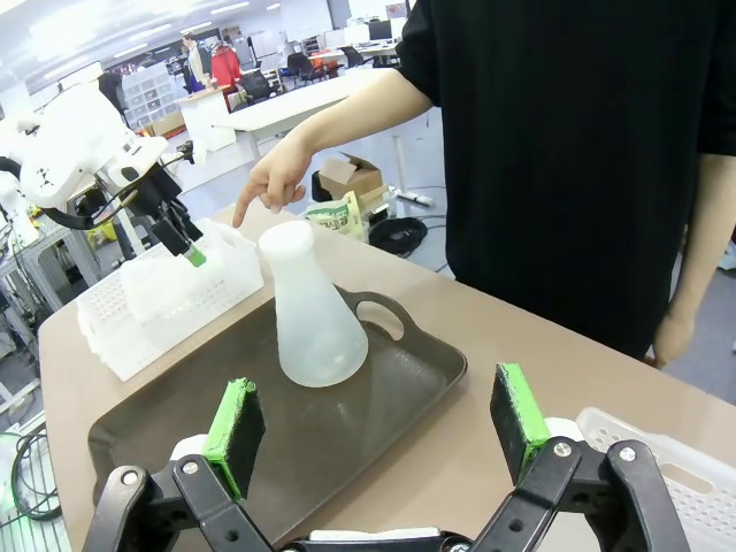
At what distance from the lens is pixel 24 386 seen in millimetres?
1807

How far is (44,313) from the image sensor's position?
75.59 inches

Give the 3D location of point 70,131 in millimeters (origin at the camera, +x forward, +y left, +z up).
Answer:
(420, 391, 202)

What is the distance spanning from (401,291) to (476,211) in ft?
0.481

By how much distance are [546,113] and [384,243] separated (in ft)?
6.133

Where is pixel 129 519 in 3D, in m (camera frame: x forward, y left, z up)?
(0.071, 0.053, -0.051)

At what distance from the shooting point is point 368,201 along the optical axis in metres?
2.353

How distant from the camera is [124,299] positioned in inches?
25.31

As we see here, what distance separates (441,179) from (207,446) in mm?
2932

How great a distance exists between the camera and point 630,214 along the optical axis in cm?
37.2

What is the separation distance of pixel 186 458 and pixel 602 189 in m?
0.426

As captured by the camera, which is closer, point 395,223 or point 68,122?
point 68,122

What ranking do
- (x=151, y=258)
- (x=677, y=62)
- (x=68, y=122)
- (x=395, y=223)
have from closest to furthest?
1. (x=677, y=62)
2. (x=68, y=122)
3. (x=151, y=258)
4. (x=395, y=223)

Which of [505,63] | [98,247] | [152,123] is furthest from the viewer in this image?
[152,123]

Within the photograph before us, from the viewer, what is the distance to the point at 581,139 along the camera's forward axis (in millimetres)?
363

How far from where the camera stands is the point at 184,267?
627mm

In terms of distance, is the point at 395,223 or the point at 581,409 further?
the point at 395,223

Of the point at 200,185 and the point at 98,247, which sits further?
the point at 200,185

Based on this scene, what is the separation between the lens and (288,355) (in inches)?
16.83

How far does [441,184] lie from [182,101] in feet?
12.826

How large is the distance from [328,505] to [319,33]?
6.754 metres

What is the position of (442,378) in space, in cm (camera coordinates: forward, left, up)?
(42.5, -7.6, -9.7)

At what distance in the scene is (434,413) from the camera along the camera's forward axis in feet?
1.305
